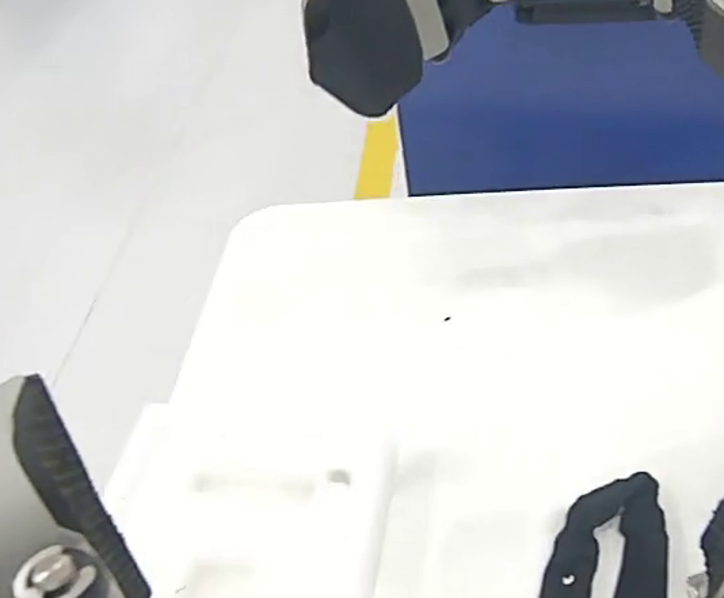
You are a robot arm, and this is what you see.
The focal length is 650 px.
1. Tell me if the blue cabinet located at (587, 107) is beyond 60 inches from the camera.
A) No B) Yes
A) No
2. Estimate the camera's range to point (68, 95).
A) 305.7 inches B) 173.4 inches C) 98.3 inches
C) 98.3 inches
3. Taking 100 inches as the threshold, is point (297, 125) beyond it from the camera?
A) Yes B) No
B) No
4. Which sits further from the lens, point (262, 227) or point (175, 419)?
A) point (175, 419) B) point (262, 227)
B) point (262, 227)
5. camera to point (251, 73) distance pls
A) 94.1 inches B) 193.3 inches
A) 94.1 inches
